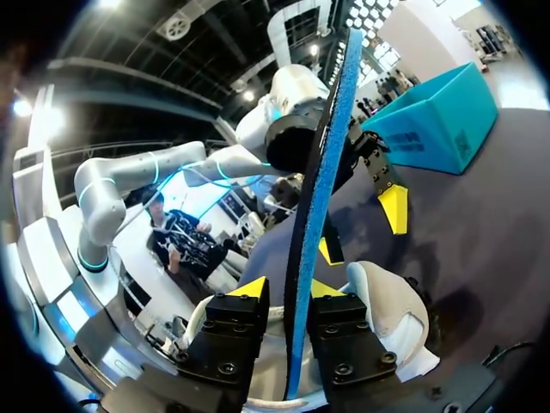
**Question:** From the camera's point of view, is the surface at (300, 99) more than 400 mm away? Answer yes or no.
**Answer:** no

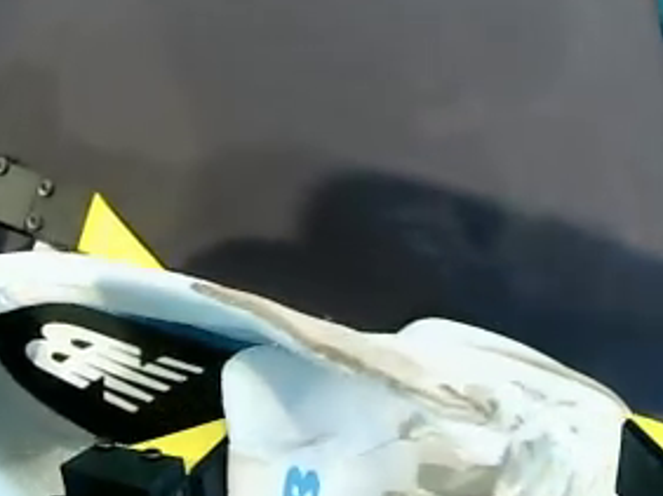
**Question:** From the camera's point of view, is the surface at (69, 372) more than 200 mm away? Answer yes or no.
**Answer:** no

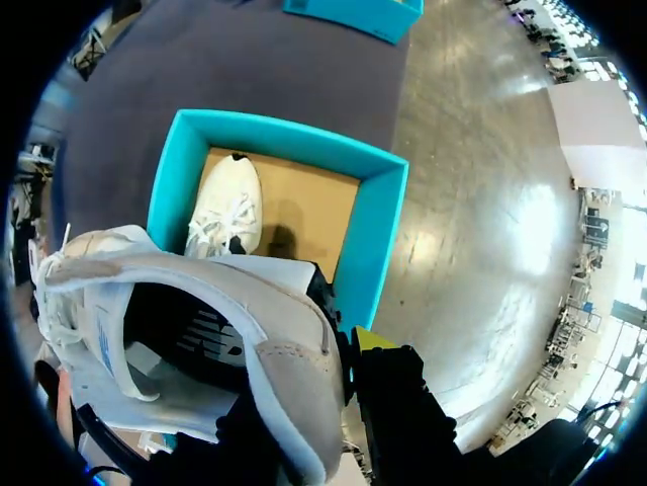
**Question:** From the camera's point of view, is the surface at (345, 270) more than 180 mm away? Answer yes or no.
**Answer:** yes

